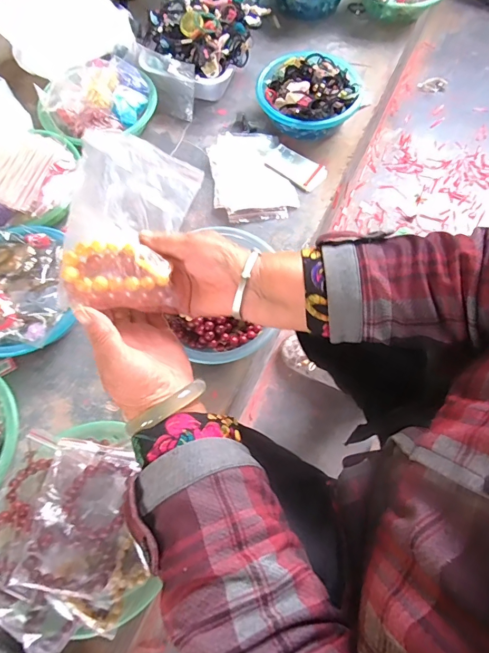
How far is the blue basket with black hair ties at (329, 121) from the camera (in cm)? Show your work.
Opposite edges: (255, 95), (361, 95)
Actual span ≈ 23.1 cm
Apparent span = 361 − 255 = 106 px
Focal length ≈ 390 px
Depth = focal length × actual span / apparent span = 390 × 23.1 / 106 = 85.0 cm
